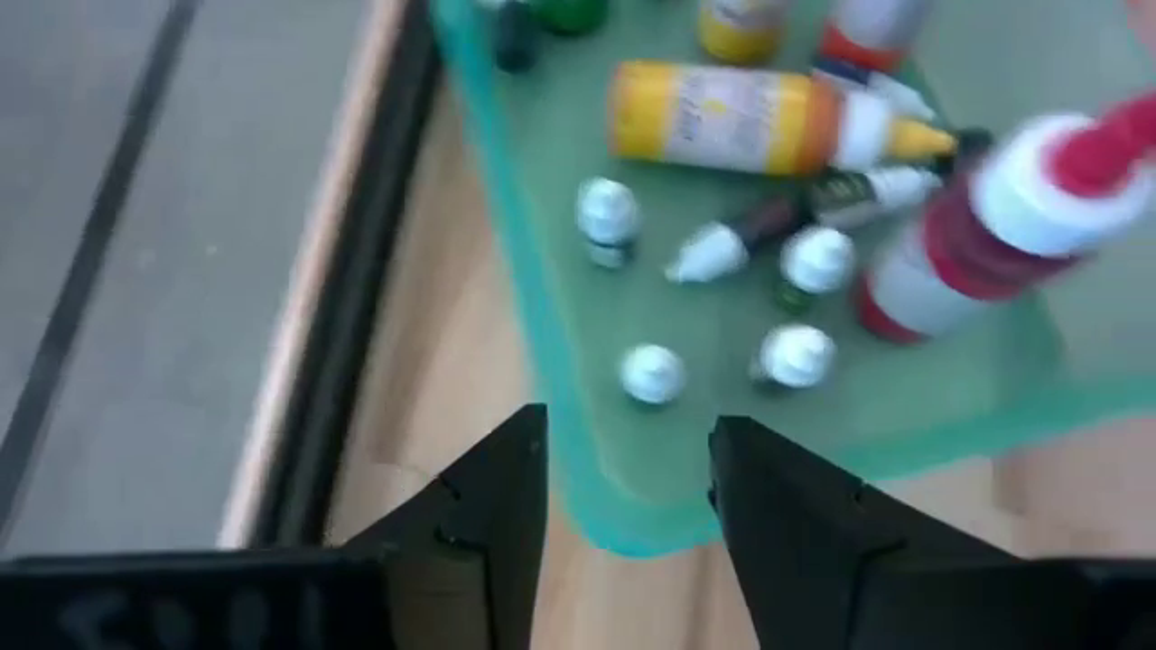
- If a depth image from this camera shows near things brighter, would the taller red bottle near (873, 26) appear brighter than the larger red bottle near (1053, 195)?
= no
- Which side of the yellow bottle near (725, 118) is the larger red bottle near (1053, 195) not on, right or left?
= left
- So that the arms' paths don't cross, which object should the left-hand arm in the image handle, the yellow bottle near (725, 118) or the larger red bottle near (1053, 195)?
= the yellow bottle
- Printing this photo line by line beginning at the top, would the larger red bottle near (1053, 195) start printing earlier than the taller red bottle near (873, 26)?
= no
